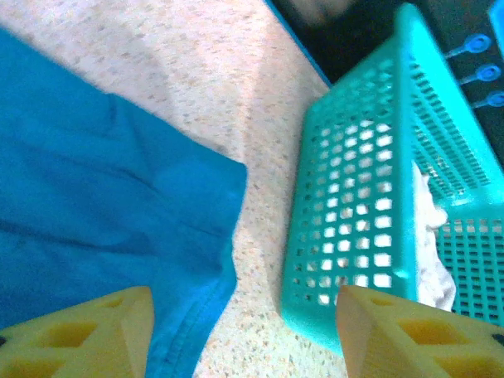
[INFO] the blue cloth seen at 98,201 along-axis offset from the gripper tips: 0.062 metres
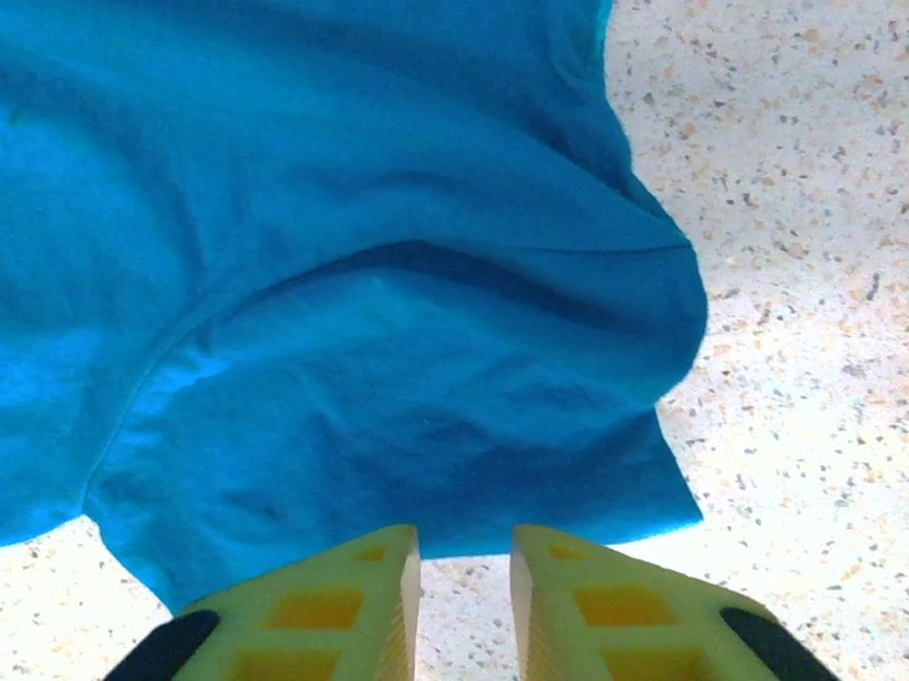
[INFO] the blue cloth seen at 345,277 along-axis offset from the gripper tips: 0.075 metres
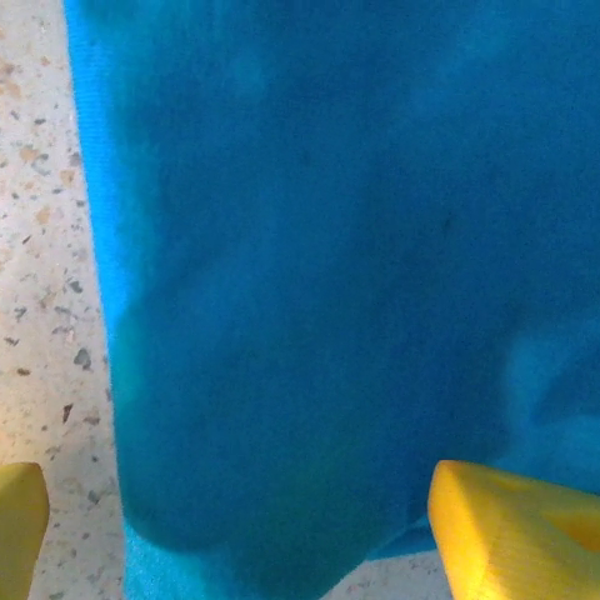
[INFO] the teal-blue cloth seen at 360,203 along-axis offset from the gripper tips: 0.020 metres
